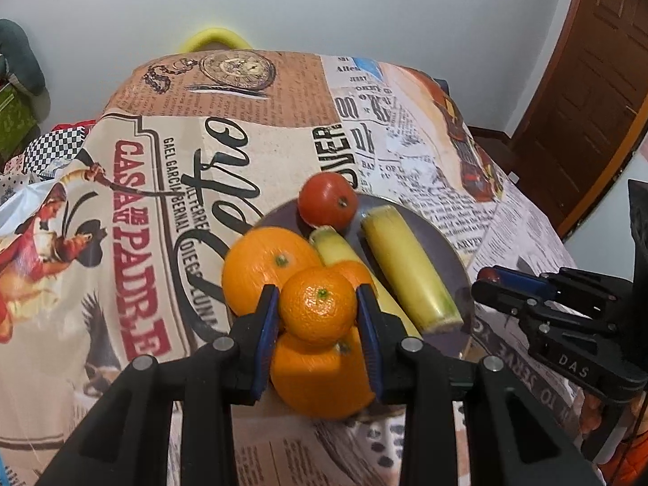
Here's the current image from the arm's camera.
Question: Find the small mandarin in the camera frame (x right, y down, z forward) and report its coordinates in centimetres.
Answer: (0.0, 3.2, 9.9)

